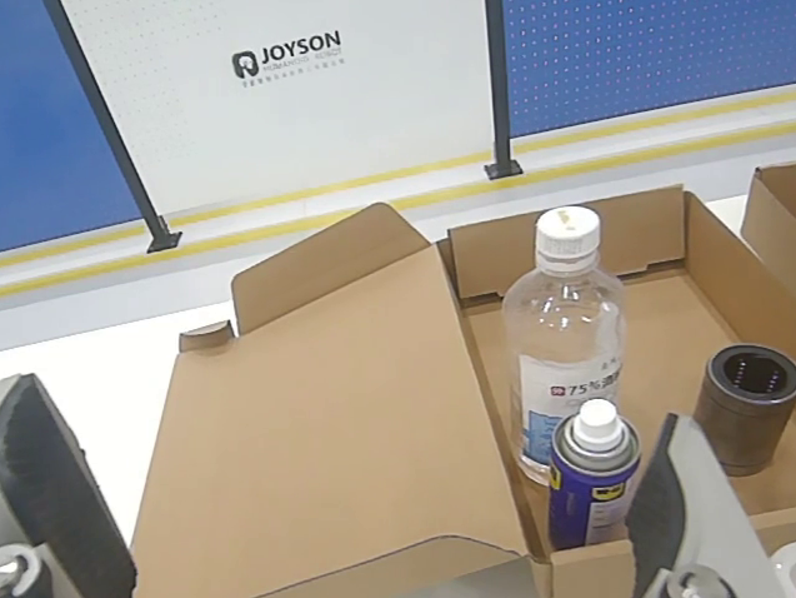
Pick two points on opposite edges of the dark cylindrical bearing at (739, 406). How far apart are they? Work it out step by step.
Real size ≈ 5.0 cm
Endpoints: (700, 390), (785, 425)
Apparent size = √((785 - 700)² + (425 - 390)²) = 92 px
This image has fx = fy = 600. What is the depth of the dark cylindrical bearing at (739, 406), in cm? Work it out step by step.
Depth = focal length · real size / apparent size = 600 · 5.0 / 92 = 32.6 cm
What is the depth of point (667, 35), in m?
2.133
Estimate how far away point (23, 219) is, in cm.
248.0
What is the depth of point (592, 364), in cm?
31.8
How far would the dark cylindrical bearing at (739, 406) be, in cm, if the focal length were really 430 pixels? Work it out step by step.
Depth = focal length · real size / apparent size = 430 · 5.0 / 92 = 23.4 cm
